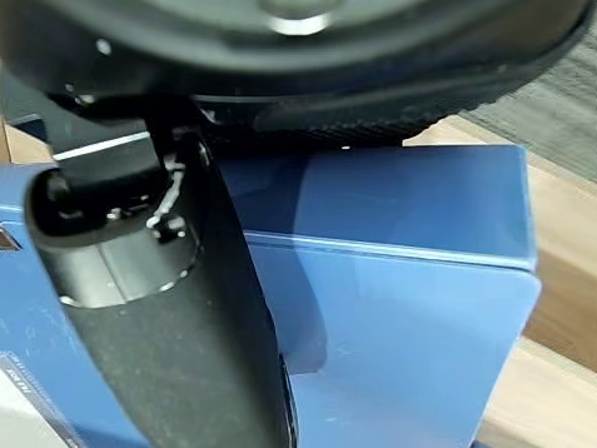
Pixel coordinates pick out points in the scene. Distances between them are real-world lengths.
**Question:** Give an estimate of the distance between the point at [409, 282] and the point at [482, 202]. Answer in a sentence.
**Answer:** distance from the point at [409, 282] to the point at [482, 202] is roughly 28 mm

**Question:** how far is the point at [449, 280] from the point at [327, 374] in real life
Answer in a sentence.
**Answer:** The point at [327, 374] and the point at [449, 280] are 50 mm apart.

**Question:** What's the range from the camera to the point at [550, 396]? Answer in a sentence.
**Answer:** From where the picture was taken, the point at [550, 396] is about 282 mm away.

**Question:** How far does the point at [449, 280] lie from the point of view of this shot? Answer in a sentence.
**Answer:** The point at [449, 280] sits 93 mm from the camera.

**Question:** i need the depth for the point at [409, 282]
Answer in a sentence.
**Answer:** The depth of the point at [409, 282] is 93 mm.

**Question:** Camera-wise, the point at [301, 100] or the point at [96, 393], which is closer? Answer in a sentence.
**Answer:** Measured from the camera, the closer of the point at [301, 100] and the point at [96, 393] is the point at [301, 100].

